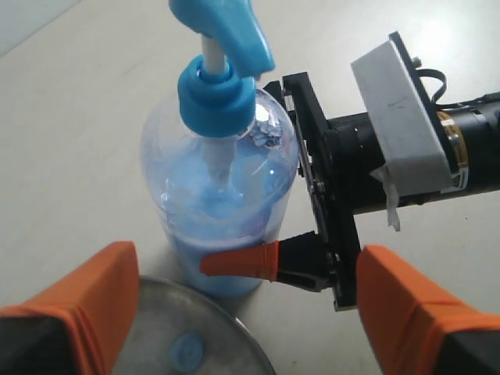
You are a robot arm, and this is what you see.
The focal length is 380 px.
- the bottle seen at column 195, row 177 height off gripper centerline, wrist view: 1.2 centimetres up
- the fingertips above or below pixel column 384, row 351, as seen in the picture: above
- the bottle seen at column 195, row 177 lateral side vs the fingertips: left
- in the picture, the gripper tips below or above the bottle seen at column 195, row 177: below
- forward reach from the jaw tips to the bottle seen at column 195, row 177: 5.0 centimetres
